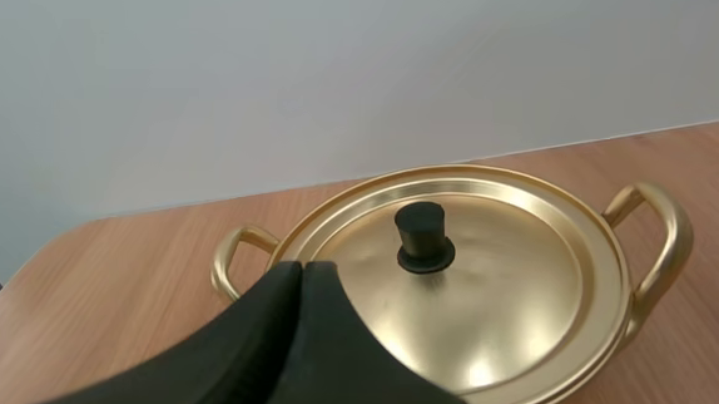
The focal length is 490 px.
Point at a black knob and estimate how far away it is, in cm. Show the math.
Position in the image: (425, 236)
Edges: (422, 202), (427, 273)
Size in pixels = √((427 - 422)² + (273 - 202)²) = 71 px
Actual size ≈ 3.2 cm
Distance = focal length × actual size / size in pixels = 490 × 3.2 / 71 = 22.1 cm
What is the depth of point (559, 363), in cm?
17.2
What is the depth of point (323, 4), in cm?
36.6
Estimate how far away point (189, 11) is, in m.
0.368
